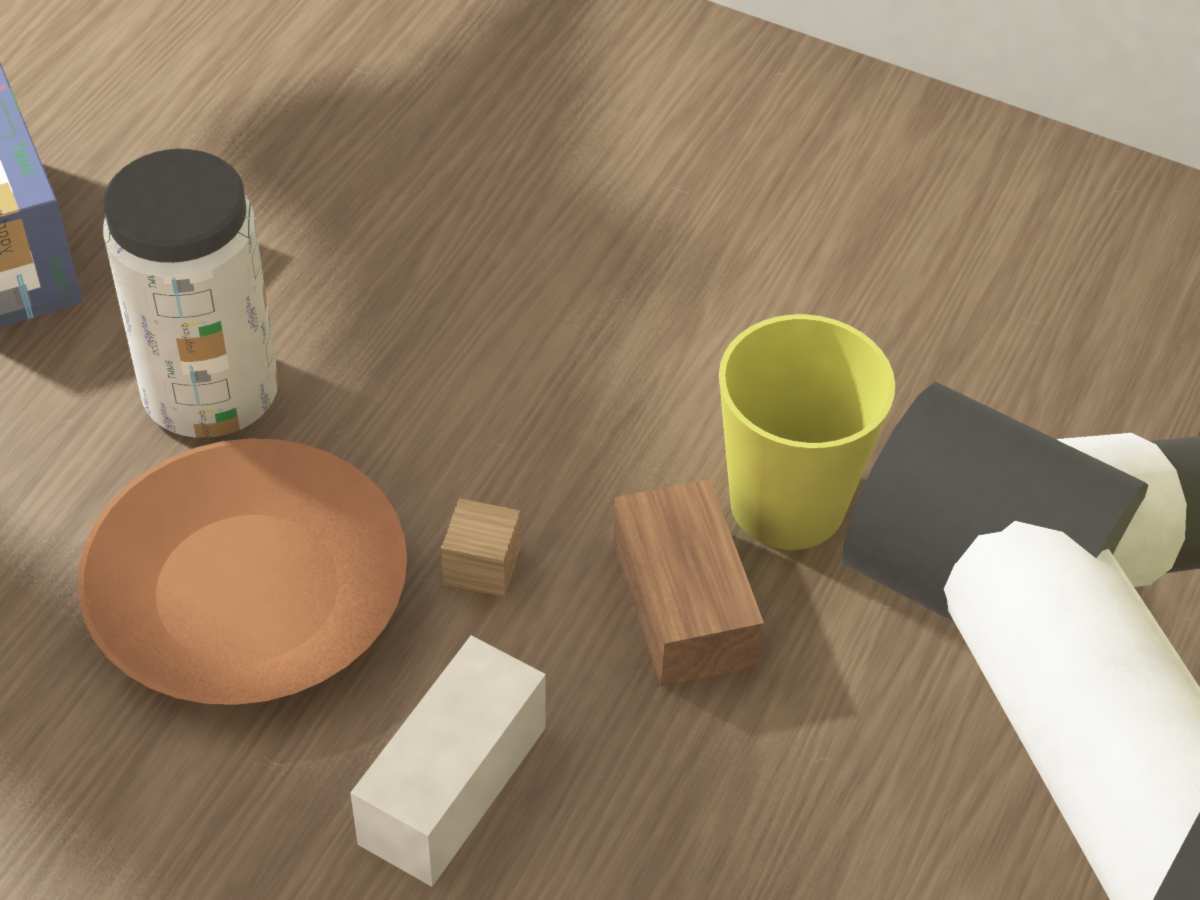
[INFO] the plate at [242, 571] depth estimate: 41 in.
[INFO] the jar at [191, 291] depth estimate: 39 in.
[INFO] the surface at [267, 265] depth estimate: 46 in.
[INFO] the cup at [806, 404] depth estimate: 42 in.
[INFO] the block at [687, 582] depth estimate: 39 in.
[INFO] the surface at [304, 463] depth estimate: 42 in.
